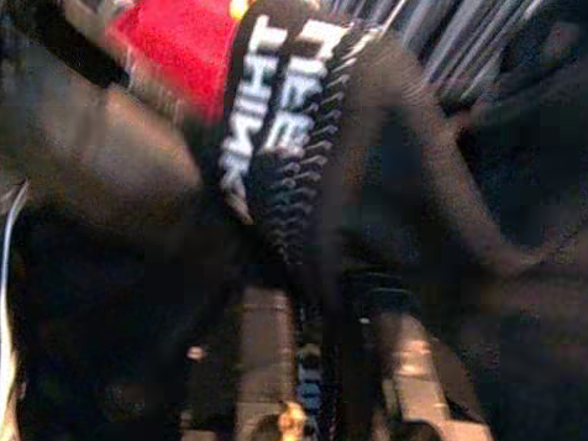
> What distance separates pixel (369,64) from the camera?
Around 75 mm.
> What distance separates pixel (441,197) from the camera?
Around 78 mm.
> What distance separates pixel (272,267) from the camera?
Around 86 mm.
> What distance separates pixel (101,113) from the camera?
Around 91 mm.
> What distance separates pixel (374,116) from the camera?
Around 76 mm.
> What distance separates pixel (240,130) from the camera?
Around 80 mm.
